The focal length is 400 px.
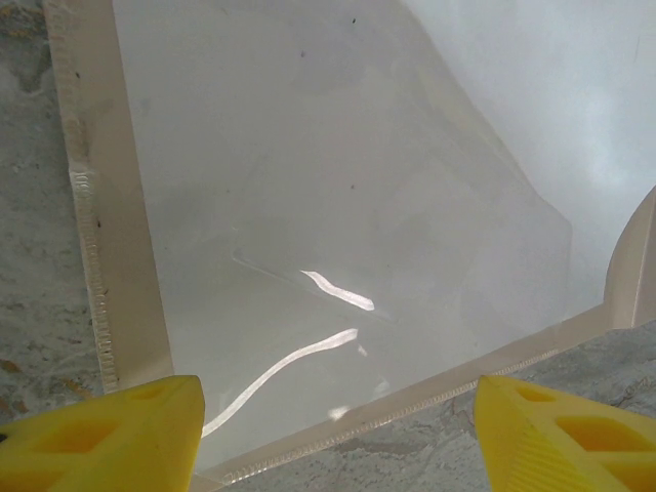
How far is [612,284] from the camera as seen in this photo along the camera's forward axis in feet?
0.707

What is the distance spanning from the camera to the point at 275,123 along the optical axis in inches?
4.30

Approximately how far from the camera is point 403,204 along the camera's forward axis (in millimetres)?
136

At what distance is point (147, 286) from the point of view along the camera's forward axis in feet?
0.335

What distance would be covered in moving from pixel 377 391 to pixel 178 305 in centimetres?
8.0

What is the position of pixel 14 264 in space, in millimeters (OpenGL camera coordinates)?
(-71, -4, -88)

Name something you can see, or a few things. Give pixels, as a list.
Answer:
- glossy clear pocket (338, 226)

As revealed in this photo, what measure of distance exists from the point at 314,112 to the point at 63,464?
0.096 meters

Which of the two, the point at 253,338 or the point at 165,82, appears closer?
the point at 165,82

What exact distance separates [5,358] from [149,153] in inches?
2.25

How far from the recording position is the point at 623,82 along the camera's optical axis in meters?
0.182

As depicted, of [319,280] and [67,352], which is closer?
[67,352]

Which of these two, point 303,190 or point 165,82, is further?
point 303,190

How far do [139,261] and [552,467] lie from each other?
0.096m

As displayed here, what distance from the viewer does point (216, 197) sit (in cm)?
10.6

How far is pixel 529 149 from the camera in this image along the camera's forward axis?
0.161m

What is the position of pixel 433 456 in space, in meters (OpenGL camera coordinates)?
(0.043, -0.091, -0.173)

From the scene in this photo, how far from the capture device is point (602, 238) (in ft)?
0.660
